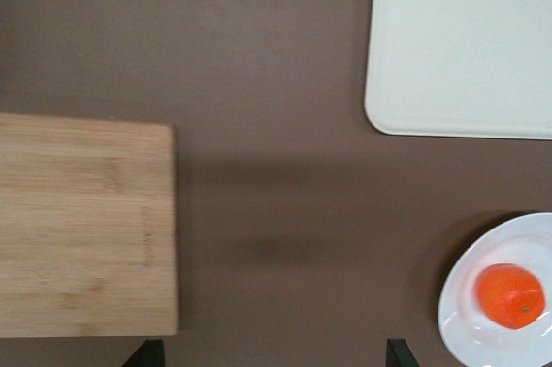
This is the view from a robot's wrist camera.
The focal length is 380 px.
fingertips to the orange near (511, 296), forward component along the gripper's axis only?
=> 26.9 centimetres.
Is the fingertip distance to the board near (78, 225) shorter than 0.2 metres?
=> No
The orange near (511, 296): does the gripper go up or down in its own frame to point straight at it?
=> You'd move down.
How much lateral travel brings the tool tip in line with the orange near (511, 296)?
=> Best guess: 25.8 centimetres right.
